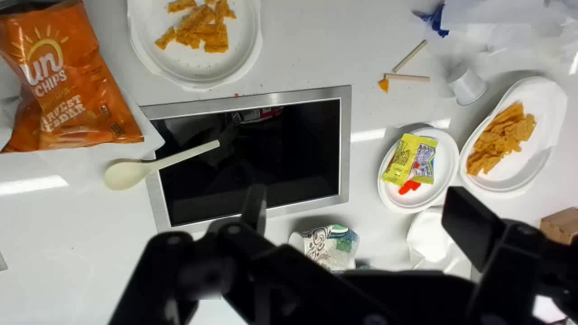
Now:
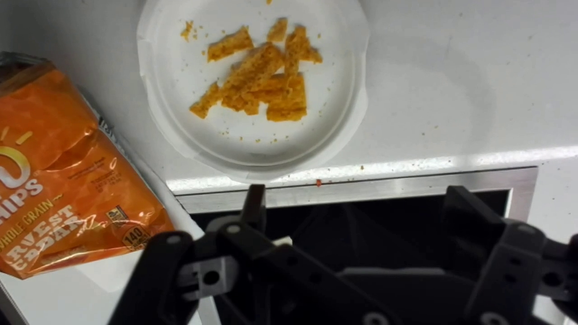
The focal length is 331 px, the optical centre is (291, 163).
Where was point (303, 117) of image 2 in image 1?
[226, 51]
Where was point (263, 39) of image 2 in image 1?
[203, 2]
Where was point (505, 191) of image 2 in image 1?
[337, 100]
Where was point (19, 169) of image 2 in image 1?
[58, 60]
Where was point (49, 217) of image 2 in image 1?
[67, 100]
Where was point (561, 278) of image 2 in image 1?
on the gripper
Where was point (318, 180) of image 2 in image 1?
[236, 94]
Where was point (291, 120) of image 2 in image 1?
[219, 52]
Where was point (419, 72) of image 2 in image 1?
[287, 28]
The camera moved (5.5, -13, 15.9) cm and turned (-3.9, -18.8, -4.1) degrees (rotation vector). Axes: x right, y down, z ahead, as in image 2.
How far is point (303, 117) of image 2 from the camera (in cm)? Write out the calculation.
Match in image 1: (226, 51)
Lens distortion: small
With the camera's turn undone = (226, 51) rotated by (3.9, 18.8, 4.1) degrees = (345, 25)
Parallax in y = 25 − 117 = -92 px
Pixels from centre = 25 − 163 = -138 px
Depth = (focal length × move down − pixels from centre × move ahead) ÷ parallax = (331 × (-13) − (-138) × 15.9) ÷ (-92) = (-4303 − (-2194.2)) ÷ (-92) = -2108.8 ÷ (-92) = 22.9 cm
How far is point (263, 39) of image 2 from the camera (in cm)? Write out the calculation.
Match in image 1: (203, 2)
Lens distortion: small
With the camera's turn undone = (203, 2) rotated by (3.9, 18.8, 4.1) degrees = (325, -24)
Parallax in y = -24 − 39 = -63 px
Pixels from centre = -24 − 163 = -187 px
Depth = (focal length × move down − pixels from centre × move ahead) ÷ parallax = (331 × (-13) − (-187) × 15.9) ÷ (-63) = (-4303 − (-2973.3)) ÷ (-63) = -1329.7 ÷ (-63) = 21.1 cm
